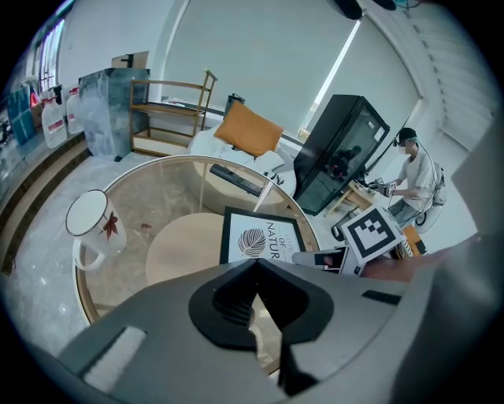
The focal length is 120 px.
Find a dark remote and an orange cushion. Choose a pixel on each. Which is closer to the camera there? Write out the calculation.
Dark remote: pixel (221, 171), depth ~ 35.4 cm
Orange cushion: pixel (247, 131), depth ~ 94.6 cm
Comparison: 35.4 < 94.6
Closer to the camera: dark remote
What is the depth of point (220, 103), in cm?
108.5
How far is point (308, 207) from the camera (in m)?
1.11
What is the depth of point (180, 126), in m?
1.03
